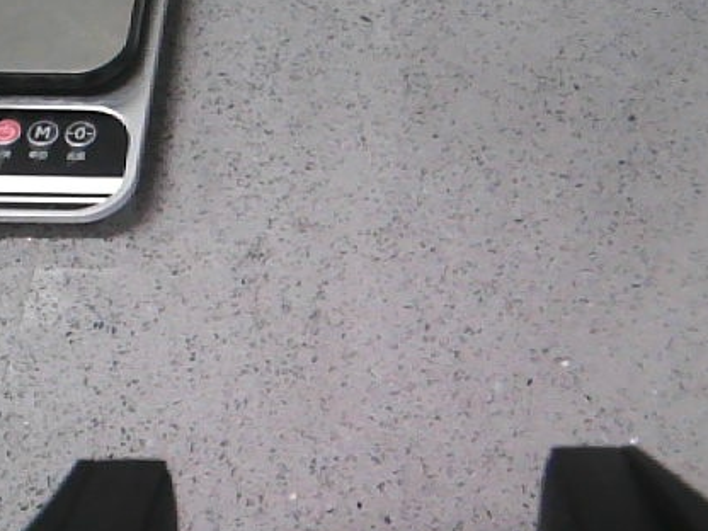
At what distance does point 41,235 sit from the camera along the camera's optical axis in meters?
0.330

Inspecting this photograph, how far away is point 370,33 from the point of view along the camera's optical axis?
15.28 inches

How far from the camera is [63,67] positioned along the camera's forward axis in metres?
0.329

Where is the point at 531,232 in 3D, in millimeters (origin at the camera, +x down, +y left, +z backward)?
(-13, -70, -333)

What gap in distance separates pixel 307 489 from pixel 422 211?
0.396 feet

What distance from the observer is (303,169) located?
1.140ft

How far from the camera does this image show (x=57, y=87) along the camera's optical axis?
33.3cm

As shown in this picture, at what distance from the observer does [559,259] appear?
0.326 metres

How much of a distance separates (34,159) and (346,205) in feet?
0.399

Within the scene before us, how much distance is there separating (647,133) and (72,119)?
23.6 cm

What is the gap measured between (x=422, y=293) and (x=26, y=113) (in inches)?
6.74

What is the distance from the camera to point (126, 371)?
30.0 centimetres

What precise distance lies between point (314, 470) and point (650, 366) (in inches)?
4.98

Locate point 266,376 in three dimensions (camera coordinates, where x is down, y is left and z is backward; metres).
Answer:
(0.040, 0.032, -0.300)

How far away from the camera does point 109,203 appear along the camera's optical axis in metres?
0.313

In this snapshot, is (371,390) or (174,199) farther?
(174,199)

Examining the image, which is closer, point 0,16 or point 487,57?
point 0,16

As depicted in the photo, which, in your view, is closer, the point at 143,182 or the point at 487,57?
the point at 143,182

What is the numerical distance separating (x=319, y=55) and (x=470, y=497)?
0.207m

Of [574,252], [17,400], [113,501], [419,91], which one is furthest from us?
[419,91]

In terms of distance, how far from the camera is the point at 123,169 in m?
0.320

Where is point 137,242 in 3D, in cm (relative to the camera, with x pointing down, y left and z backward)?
(-0.9, 8.5, -32.8)

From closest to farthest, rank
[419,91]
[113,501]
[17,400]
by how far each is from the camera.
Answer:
[113,501], [17,400], [419,91]
